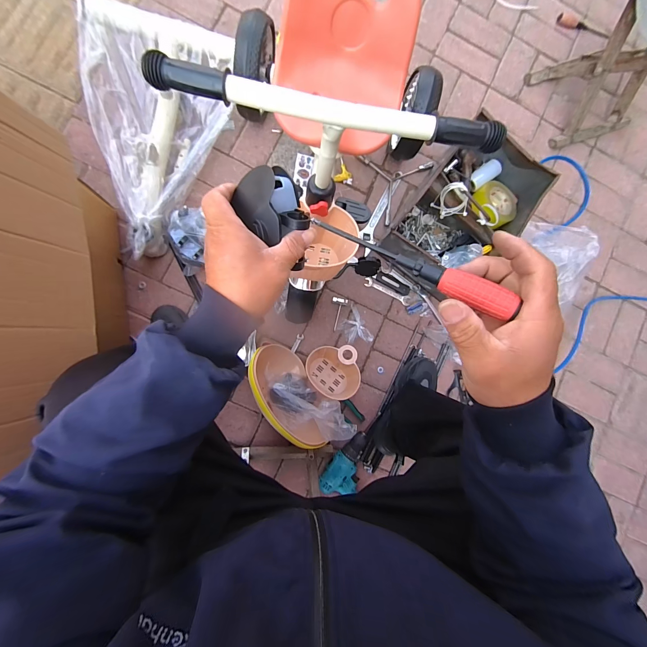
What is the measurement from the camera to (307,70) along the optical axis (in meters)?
0.530

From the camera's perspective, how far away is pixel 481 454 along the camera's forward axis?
275 millimetres

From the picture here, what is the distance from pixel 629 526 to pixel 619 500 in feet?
0.252

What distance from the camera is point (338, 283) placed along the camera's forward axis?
2.866ft

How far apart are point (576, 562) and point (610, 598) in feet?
0.125

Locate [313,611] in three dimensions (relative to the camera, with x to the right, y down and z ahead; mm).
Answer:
(-7, 209, 220)

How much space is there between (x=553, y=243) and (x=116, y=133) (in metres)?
1.145

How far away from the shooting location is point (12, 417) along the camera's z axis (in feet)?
1.290

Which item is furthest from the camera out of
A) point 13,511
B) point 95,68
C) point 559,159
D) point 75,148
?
point 559,159

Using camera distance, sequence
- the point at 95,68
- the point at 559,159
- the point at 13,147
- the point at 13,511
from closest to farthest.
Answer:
the point at 13,511
the point at 13,147
the point at 95,68
the point at 559,159

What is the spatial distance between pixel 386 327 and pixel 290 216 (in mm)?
628

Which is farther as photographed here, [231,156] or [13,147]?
[231,156]

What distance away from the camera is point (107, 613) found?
20.6 centimetres

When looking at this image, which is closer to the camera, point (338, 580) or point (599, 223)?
point (338, 580)

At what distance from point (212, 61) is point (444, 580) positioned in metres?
1.013

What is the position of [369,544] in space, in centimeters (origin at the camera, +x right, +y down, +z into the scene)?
(4.1, 19.6, 26.8)

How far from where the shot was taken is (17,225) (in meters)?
0.409

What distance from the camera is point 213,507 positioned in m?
0.379

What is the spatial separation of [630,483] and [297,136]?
1.379 meters

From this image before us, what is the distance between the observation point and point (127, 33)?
2.145 ft

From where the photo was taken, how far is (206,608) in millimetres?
194

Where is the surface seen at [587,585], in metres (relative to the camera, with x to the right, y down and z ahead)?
(0.227, 0.225, 0.260)

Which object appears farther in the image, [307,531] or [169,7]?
[169,7]
